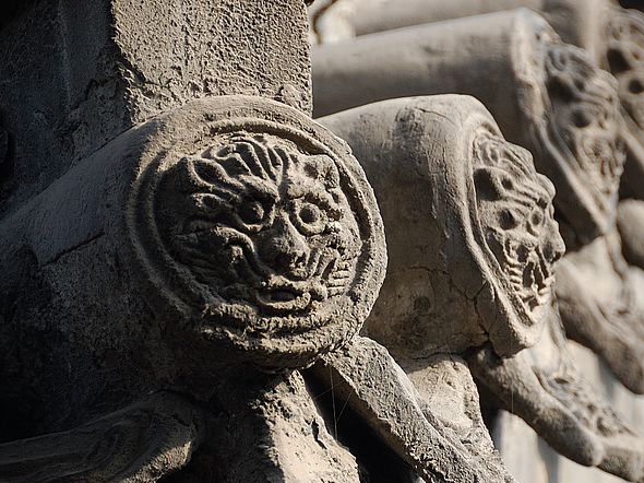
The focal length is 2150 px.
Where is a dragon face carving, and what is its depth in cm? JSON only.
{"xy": [253, 234], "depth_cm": 98.3}
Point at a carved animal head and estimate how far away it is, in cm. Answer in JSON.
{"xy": [263, 231], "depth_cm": 98.5}
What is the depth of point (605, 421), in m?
1.43
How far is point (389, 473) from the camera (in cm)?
115.5
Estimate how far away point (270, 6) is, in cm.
111.3
